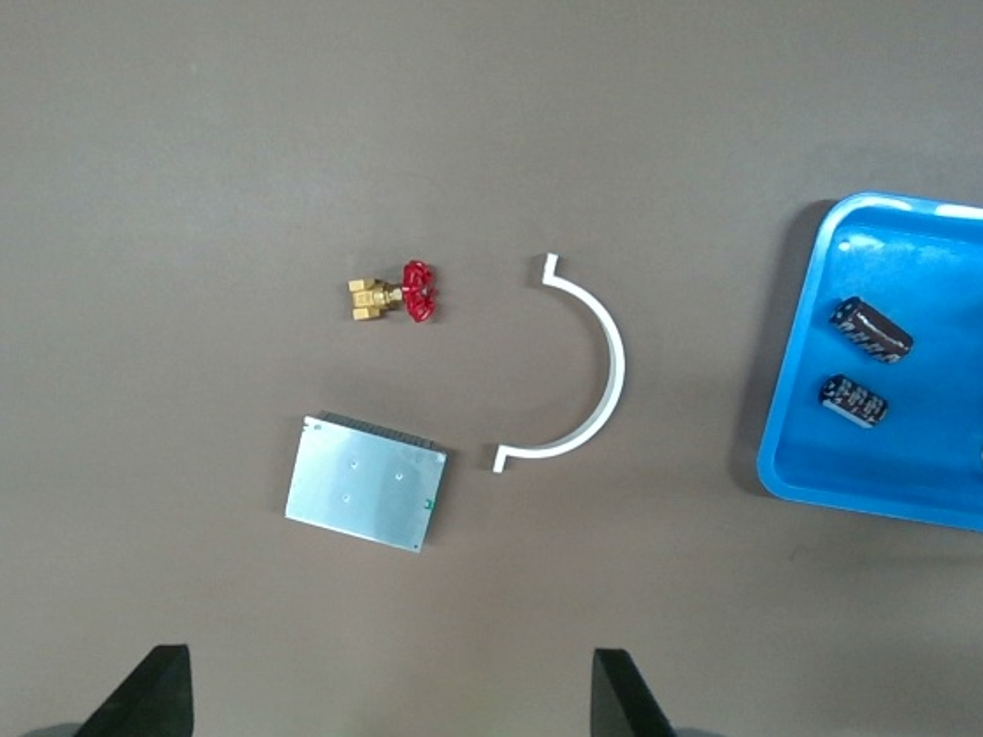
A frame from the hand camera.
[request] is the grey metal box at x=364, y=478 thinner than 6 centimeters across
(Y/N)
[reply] N
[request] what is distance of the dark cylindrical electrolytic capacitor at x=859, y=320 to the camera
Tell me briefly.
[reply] 55.9 centimeters.
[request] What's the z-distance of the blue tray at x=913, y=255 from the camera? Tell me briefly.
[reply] About 57.4 centimeters.
